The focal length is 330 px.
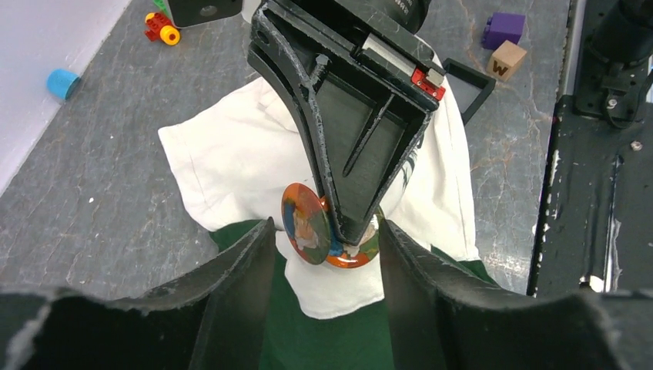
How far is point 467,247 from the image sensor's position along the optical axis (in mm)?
359

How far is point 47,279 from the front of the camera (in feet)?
1.390

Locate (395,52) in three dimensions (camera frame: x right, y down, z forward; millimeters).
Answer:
(31, -65, 163)

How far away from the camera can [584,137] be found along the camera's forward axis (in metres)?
0.380

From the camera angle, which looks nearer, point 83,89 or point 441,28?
point 441,28

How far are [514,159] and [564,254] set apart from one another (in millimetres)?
115

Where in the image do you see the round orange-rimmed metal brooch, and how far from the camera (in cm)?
(308, 223), 17.3 cm

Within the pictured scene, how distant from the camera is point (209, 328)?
0.064 m

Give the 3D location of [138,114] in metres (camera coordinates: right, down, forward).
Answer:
(-0.290, -0.108, 0.497)

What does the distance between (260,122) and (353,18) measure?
31.9 cm

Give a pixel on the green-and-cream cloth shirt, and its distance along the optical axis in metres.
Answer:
(232, 165), 0.441 metres

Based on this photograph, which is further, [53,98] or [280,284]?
[53,98]

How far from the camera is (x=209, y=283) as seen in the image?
8.0 centimetres

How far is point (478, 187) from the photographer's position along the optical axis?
0.380m

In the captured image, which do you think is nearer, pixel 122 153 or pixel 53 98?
pixel 122 153

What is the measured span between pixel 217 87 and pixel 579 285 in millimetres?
510

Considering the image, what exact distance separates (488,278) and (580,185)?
0.149m

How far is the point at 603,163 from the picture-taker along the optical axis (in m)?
0.366

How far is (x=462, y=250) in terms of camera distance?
35.8 centimetres
